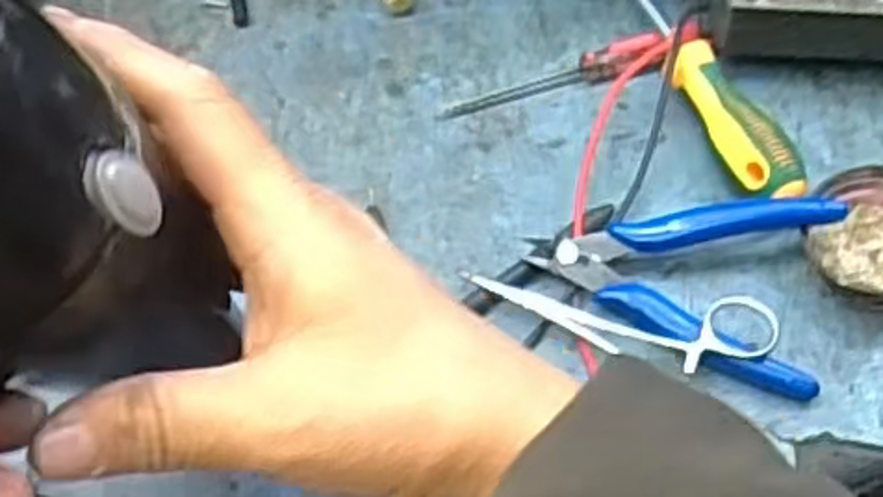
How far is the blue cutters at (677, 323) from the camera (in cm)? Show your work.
Edge pixels: (528, 259), (847, 203)
Real size ≈ 12.8 cm
Size in the image = √((847 − 528)² + (259 − 203)²) = 324 px
Focal length ≈ 1110 px
Depth = focal length × real size / size in the image = 1110 × 12.8 / 324 = 43.9 cm
